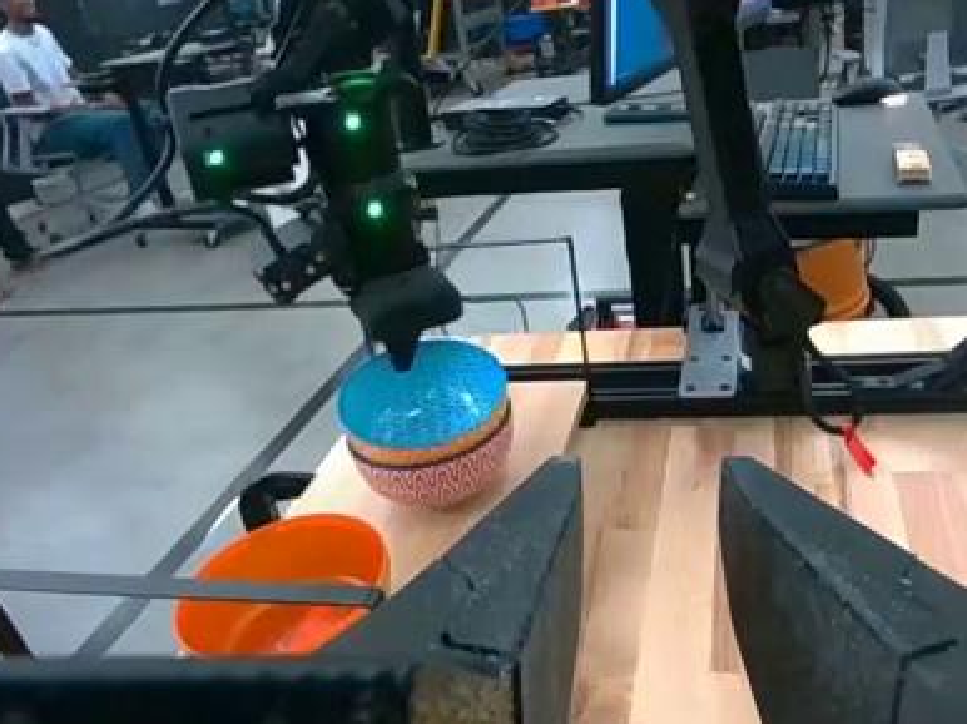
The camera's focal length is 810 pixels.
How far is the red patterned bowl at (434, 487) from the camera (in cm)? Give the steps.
Physical span ≈ 9.6 cm
Edge pixels: (372, 486), (506, 454)
Span in the image = √((506 − 372)² + (486 − 454)²) = 138 px
Distance = focal length × physical span / span in the image = 810 × 9.6 / 138 = 56.3 cm
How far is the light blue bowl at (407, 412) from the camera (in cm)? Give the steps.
Physical span ≈ 11.7 cm
Edge pixels: (342, 421), (505, 372)
Span in the image = √((505 − 342)² + (421 − 372)²) = 170 px
Distance = focal length × physical span / span in the image = 810 × 11.7 / 170 = 55.7 cm
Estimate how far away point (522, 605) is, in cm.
6.6
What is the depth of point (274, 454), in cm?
244.0
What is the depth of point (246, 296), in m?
3.669
